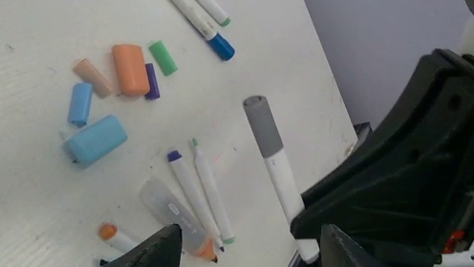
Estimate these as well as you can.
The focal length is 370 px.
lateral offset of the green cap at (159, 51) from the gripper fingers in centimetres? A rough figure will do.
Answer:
left by 9 cm
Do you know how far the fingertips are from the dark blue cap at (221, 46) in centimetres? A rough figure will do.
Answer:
approximately 30 cm
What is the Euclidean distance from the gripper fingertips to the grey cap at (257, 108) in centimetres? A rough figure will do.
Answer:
approximately 6 cm
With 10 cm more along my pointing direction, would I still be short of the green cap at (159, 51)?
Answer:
yes
